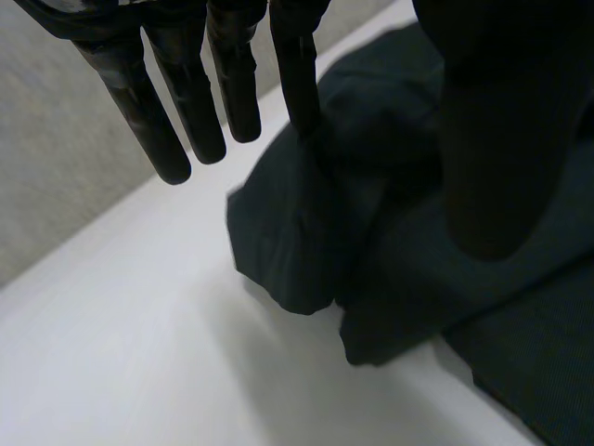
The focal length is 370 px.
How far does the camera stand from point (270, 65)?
2.334ft

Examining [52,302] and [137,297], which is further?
[52,302]

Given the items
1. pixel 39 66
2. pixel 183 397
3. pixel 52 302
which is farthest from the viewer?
pixel 39 66

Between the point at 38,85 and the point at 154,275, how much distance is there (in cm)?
40.8

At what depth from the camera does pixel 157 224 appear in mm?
462

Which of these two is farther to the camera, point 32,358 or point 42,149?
point 42,149

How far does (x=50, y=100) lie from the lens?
558 millimetres

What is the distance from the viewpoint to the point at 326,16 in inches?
28.87

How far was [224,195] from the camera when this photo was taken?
42.3 cm

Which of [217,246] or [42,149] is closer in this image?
[217,246]

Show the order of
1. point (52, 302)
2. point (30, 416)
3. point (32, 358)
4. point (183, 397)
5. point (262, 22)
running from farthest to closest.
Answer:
point (262, 22) → point (52, 302) → point (32, 358) → point (30, 416) → point (183, 397)

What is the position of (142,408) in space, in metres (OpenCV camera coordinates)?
(-0.097, 0.114, 0.227)

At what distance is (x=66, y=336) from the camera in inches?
13.78

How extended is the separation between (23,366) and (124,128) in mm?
407

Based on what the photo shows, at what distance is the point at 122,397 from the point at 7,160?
499 mm

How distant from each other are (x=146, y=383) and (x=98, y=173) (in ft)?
1.602

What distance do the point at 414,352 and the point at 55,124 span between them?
630 millimetres

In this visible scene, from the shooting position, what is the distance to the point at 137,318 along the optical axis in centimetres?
31.0

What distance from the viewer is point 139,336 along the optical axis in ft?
0.946

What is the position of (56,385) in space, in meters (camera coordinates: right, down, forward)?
(-0.198, 0.130, 0.295)

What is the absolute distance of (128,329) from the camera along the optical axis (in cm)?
30.5

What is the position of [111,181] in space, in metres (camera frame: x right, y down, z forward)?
(-0.326, -0.078, 0.634)

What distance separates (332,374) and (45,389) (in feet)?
0.852
